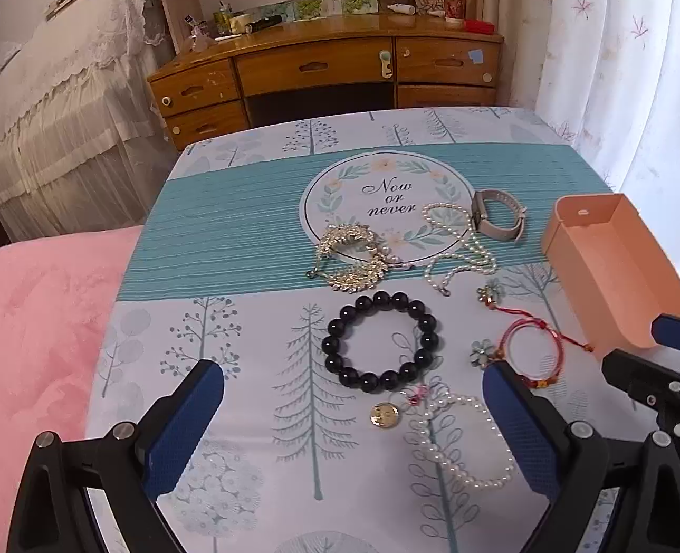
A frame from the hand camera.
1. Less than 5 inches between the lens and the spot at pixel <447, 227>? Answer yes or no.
no
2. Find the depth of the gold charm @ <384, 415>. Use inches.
about 8.6 inches
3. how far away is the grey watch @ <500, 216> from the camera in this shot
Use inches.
about 12.9 inches
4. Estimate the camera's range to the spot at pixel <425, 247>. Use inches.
about 12.4 inches
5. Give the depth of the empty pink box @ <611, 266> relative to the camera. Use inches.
about 10.4 inches
